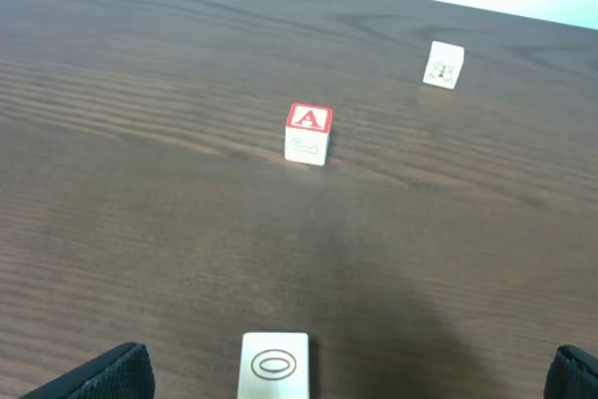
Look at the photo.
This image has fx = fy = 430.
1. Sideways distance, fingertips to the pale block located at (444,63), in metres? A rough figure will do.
Right: 0.09 metres
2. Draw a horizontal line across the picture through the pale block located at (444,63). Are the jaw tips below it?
Yes
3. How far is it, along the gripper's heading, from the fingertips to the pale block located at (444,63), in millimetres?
344 millimetres
